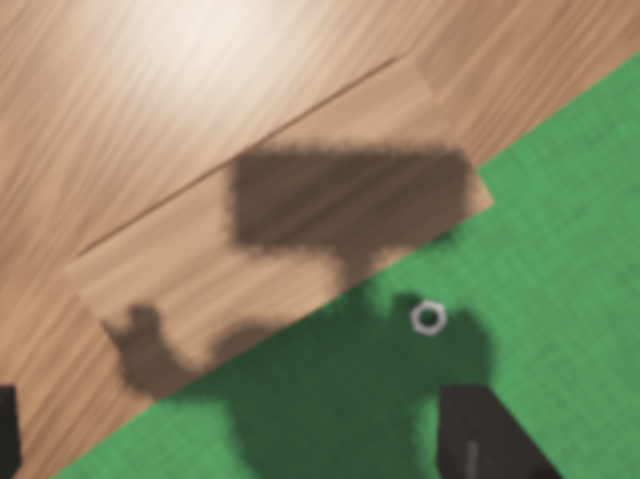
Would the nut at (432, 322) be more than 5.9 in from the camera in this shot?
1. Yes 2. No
1.
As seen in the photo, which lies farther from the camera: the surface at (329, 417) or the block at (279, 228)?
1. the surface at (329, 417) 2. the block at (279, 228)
1.
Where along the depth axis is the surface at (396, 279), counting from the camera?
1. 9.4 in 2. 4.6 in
1.
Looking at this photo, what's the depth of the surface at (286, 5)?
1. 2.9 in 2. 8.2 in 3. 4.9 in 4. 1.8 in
2.
